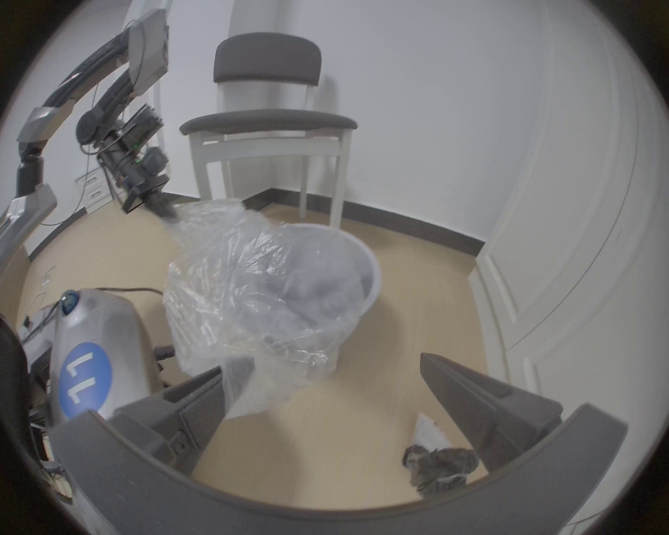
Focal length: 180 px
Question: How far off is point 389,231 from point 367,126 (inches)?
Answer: around 19.4 inches

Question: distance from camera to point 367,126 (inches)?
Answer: around 24.6 inches

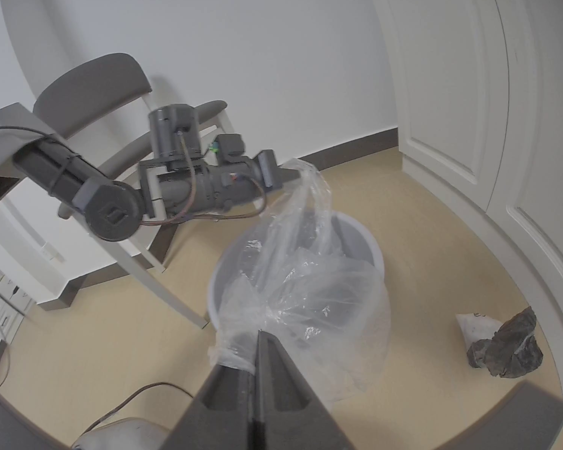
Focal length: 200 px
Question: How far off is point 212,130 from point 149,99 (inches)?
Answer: around 15.5 inches

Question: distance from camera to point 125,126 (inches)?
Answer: around 23.9 inches

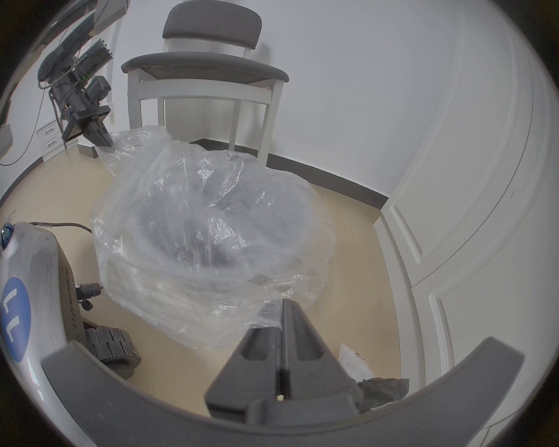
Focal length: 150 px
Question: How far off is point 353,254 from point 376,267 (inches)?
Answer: around 4.0 inches

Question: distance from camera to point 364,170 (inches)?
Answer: around 28.4 inches

